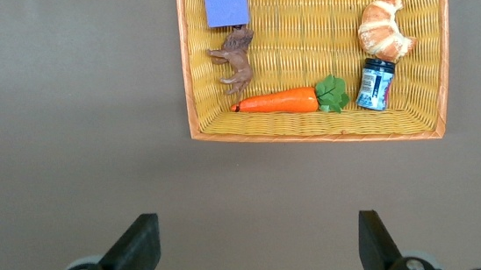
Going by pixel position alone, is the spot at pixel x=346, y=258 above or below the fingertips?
below
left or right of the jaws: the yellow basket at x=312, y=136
right
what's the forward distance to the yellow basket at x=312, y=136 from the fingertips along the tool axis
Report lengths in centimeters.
35.5
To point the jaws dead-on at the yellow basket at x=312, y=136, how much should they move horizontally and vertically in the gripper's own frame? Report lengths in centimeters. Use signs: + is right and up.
[5.9, -4.8]
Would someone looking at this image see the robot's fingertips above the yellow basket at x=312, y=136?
no
